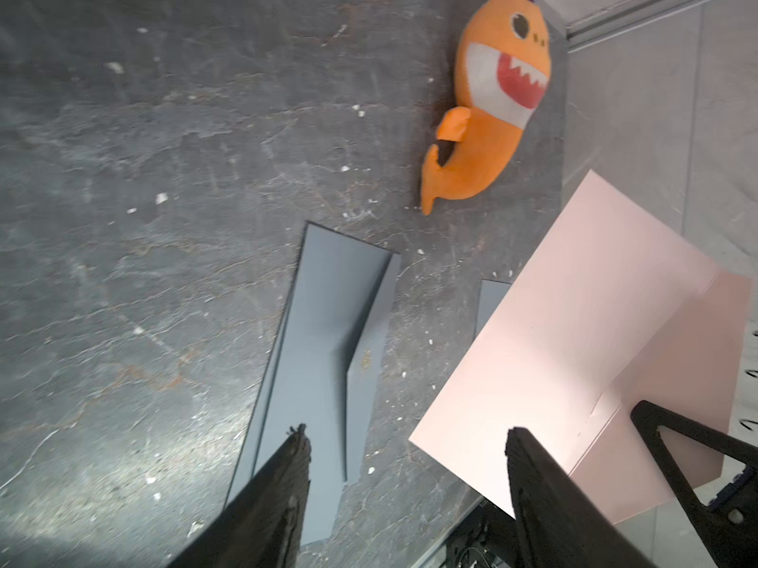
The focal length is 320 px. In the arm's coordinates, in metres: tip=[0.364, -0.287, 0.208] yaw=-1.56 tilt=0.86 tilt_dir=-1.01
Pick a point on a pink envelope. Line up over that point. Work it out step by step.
Pink envelope: at (616, 324)
Going straight down, the gripper lands at: (226, 335)
Offset right in the image ≈ 0.192 m
Offset up in the image ≈ 0.007 m
Image right, in the arm's axes = (cos(yaw), sin(yaw)) = (cos(-1.56), sin(-1.56)) = (0.011, -1.000)
Image up, in the arm's axes = (-sin(yaw), cos(yaw)) = (1.000, 0.011)
Move = offset right × image right + offset up × image up = 0.192 × (0.011, -1.000) + 0.007 × (1.000, 0.011) = (0.009, -0.192) m
New position = tip + move = (0.364, -0.287) + (0.009, -0.192) = (0.373, -0.479) m
Distance to move = √(0.009² + (-0.192)²) = 0.192 m
Already lined up (within 0.02 m)? 0.192 ≥ 0.02, so no
